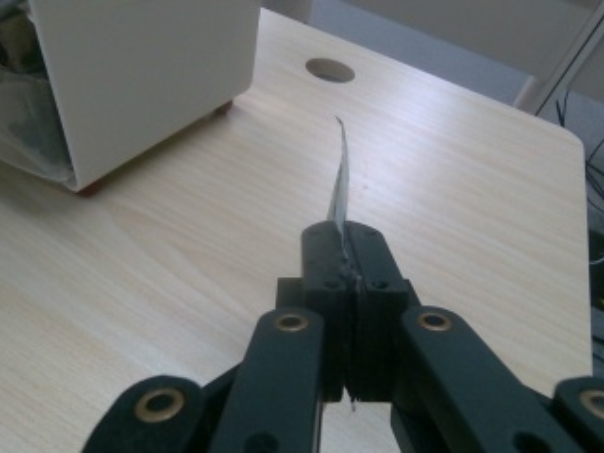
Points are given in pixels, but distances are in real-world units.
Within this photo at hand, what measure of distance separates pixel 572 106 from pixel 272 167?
2.28 metres

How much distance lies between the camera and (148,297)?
196 mm

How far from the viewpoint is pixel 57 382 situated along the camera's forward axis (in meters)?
0.16

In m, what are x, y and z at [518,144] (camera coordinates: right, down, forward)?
(0.194, -0.074, 0.368)

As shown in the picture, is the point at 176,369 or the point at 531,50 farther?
the point at 531,50

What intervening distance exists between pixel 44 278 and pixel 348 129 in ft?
0.77

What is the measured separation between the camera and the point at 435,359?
6.2 cm

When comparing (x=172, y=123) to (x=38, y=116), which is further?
(x=172, y=123)

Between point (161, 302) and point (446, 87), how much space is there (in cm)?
35.9

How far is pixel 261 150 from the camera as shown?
11.38 inches

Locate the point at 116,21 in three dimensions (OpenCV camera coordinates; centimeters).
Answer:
(-8.1, -8.9, 17.7)

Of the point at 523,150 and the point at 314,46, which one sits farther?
the point at 314,46

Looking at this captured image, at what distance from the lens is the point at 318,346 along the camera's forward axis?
6.5cm

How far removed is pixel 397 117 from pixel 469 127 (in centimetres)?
7.0

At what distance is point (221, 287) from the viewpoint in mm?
207

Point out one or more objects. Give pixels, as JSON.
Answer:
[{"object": "card", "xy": [338, 178]}]

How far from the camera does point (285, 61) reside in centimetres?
39.2

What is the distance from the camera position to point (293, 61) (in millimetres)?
395
